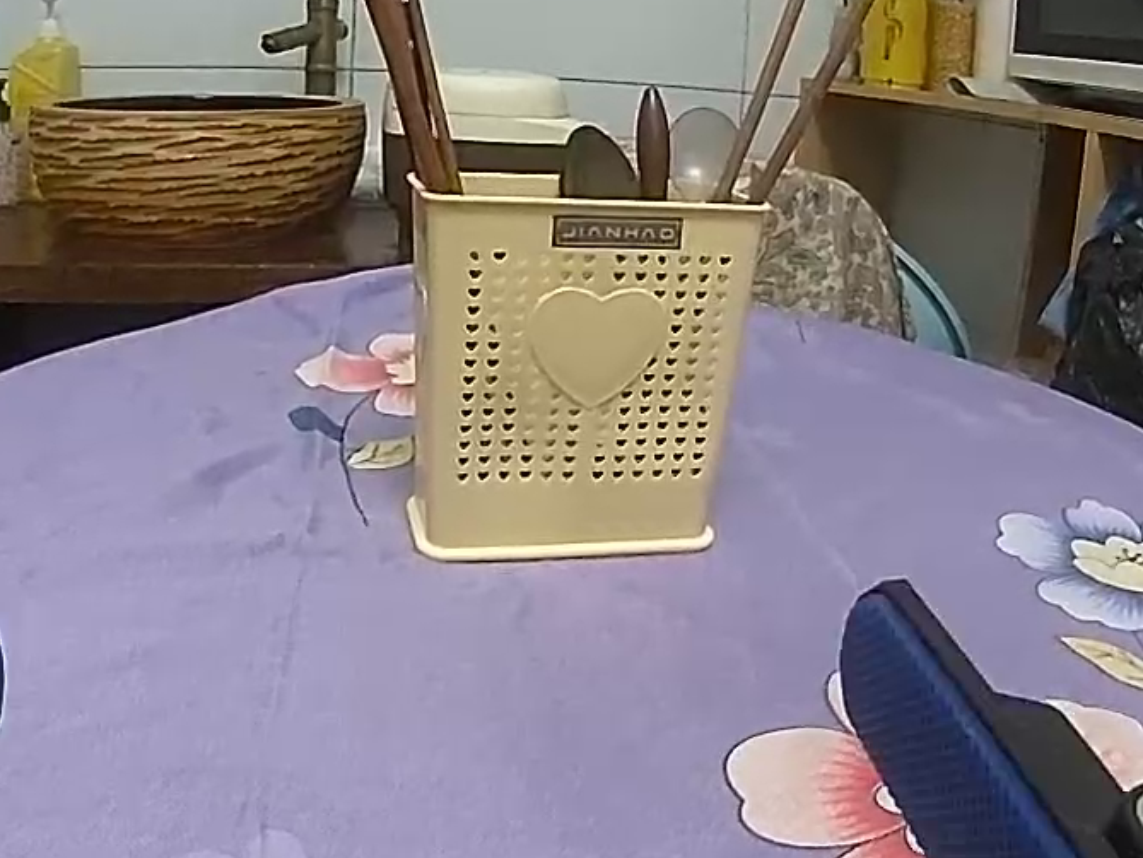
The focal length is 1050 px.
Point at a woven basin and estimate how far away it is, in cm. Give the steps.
Pixel: (147, 166)
Opposite edges: (196, 97), (197, 240)
Span in the image = √((197 − 196)² + (240 − 97)²) = 143 px
True span ≈ 14.1 cm
Depth = focal length × true span / span in the image = 1050 × 14.1 / 143 = 103.5 cm
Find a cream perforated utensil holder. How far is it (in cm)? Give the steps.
Pixel: (574, 329)
Opposite edges: (418, 374), (732, 388)
Span in the image = √((732 − 418)² + (388 − 374)²) = 314 px
True span ≈ 13.0 cm
Depth = focal length × true span / span in the image = 1050 × 13.0 / 314 = 43.5 cm
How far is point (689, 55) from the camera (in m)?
1.477
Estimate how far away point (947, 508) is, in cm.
47.0
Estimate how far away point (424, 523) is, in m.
0.430
